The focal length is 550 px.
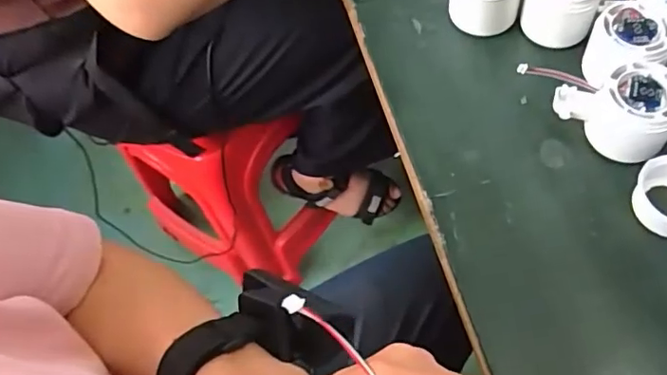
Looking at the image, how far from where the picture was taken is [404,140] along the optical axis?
410mm

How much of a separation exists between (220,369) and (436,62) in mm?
298

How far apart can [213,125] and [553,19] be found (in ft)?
1.524

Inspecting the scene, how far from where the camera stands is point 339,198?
3.335 ft

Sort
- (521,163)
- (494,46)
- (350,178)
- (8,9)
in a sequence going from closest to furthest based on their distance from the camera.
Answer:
1. (521,163)
2. (494,46)
3. (8,9)
4. (350,178)

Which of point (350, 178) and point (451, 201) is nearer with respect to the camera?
point (451, 201)

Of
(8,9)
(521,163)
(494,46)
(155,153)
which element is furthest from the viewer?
(155,153)

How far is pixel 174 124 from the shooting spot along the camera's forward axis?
0.721 m

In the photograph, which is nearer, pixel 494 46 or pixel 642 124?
pixel 642 124

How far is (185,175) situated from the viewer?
0.872m

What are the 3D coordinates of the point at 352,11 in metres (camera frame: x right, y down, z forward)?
(0.019, -0.154, 0.486)

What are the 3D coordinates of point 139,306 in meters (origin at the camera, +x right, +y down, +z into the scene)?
(-0.110, 0.069, 0.342)

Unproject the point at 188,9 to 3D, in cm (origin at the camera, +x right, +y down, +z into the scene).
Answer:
(-12.5, -15.8, 51.4)

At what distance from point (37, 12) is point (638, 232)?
0.601 metres

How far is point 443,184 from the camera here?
390 mm

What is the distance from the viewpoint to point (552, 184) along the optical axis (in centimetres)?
37.6

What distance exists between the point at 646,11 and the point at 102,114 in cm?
59.9

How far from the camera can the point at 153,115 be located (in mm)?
703

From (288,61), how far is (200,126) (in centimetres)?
14.6

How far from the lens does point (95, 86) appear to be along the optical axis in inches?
26.12

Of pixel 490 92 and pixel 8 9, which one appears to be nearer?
pixel 490 92

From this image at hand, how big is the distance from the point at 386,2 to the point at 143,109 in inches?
13.62

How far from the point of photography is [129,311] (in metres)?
0.340
